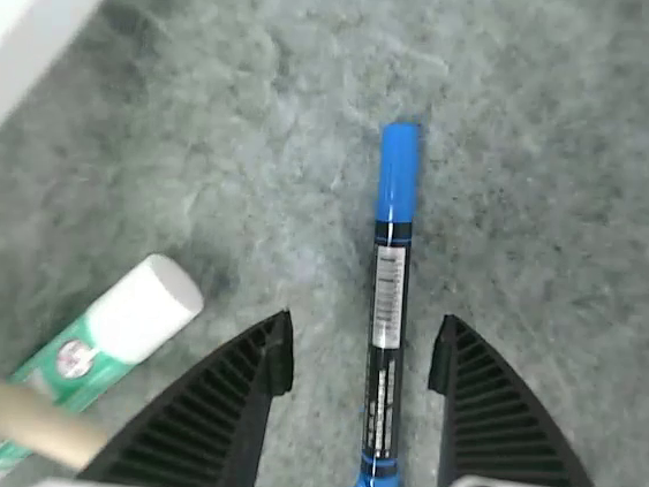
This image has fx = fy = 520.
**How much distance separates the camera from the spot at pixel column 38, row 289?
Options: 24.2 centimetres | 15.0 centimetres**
15.0 centimetres

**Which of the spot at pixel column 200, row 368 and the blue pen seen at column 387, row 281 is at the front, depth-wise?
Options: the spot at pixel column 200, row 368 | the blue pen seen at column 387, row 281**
the spot at pixel column 200, row 368

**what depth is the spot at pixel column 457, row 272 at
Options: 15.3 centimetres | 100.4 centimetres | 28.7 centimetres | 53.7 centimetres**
15.3 centimetres

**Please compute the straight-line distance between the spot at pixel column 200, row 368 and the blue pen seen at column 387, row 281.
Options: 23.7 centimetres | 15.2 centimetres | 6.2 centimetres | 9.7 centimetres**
6.2 centimetres

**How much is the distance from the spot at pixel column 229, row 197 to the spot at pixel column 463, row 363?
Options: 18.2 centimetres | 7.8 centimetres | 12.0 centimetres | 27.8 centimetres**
7.8 centimetres

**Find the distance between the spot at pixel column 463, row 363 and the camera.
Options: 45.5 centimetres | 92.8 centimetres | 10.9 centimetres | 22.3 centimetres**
10.9 centimetres

